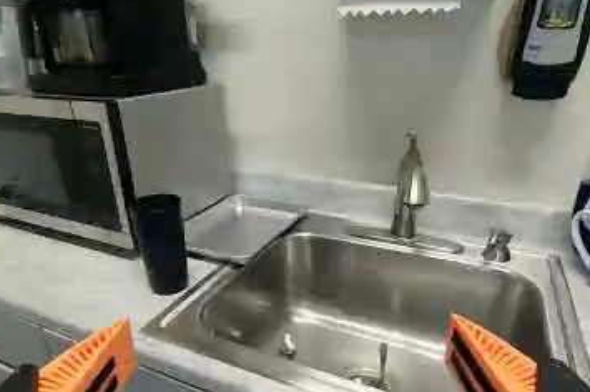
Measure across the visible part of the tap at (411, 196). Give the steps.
Real span ≈ 18.4 cm
Endpoints: (406, 238), (418, 148)
Span in the image = √((418 − 406)² + (238 − 148)²) = 91 px
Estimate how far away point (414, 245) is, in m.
0.810
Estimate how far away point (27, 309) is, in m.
0.655
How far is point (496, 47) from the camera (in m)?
0.726
